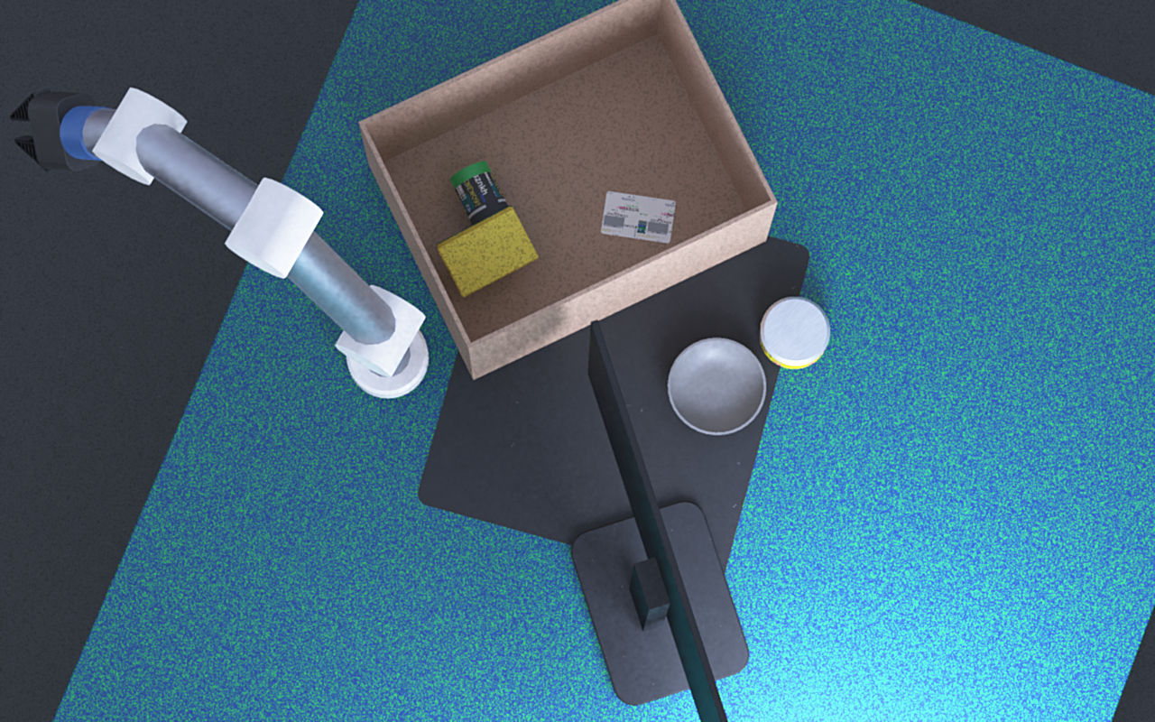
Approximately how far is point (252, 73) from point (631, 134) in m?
0.901

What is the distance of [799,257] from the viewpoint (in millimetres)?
4156

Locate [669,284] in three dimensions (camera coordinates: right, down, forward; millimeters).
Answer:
(113, -94, 4136)

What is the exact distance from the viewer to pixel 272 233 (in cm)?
360.2

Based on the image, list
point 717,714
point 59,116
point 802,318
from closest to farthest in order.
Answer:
point 717,714, point 59,116, point 802,318

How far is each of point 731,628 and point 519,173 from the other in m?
0.620

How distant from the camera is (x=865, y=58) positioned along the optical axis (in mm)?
4200

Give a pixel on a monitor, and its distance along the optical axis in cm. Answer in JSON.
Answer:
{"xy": [654, 595], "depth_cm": 380.3}

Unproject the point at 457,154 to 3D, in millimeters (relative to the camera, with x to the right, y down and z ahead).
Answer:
(-149, -255, 4172)

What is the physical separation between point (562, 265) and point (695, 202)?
182 mm

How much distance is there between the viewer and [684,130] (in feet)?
13.710

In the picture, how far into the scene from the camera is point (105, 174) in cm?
486.0

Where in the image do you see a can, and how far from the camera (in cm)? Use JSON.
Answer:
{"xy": [794, 332], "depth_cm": 410.4}

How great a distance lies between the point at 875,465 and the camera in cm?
411.3

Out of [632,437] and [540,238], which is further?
[540,238]

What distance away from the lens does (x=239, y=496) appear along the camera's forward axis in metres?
4.101

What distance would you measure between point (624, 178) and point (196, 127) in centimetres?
93.9

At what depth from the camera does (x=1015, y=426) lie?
13.525 feet

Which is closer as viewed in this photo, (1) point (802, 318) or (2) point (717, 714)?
(2) point (717, 714)
